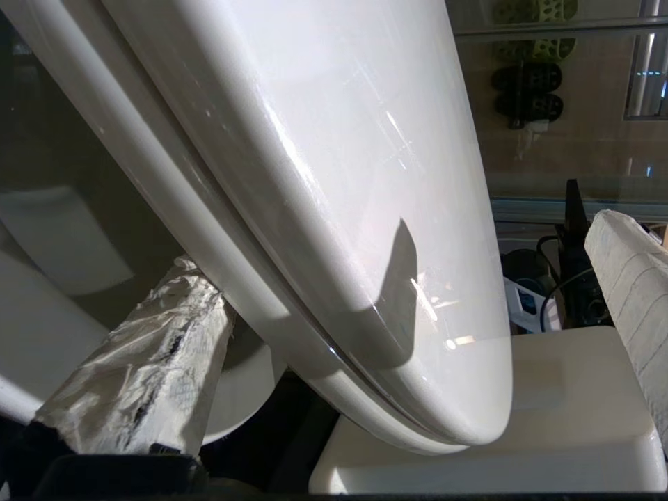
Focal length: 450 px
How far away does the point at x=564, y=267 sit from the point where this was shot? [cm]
58.6 cm from the camera.
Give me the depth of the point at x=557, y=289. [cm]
Roughly 57.8 cm.
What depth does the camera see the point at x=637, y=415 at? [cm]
Its depth is about 28.7 cm.
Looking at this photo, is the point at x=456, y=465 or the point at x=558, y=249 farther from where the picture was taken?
The point at x=558, y=249 is more distant.
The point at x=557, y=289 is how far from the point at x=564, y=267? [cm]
Approximately 3.3 cm.
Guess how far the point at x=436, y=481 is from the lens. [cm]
It's roughly 33.0 cm from the lens.
